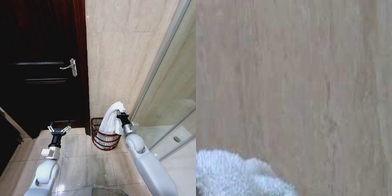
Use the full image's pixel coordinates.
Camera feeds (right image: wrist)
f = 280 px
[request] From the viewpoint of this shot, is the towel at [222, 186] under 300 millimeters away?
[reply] Yep.
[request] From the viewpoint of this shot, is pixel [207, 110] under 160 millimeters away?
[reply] Nope.
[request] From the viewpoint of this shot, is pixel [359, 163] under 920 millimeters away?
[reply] Yep.
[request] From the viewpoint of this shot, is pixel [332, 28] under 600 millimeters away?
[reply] Yep.
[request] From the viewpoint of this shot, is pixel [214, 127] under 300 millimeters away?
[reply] Nope.
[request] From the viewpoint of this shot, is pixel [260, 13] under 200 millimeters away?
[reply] Nope.
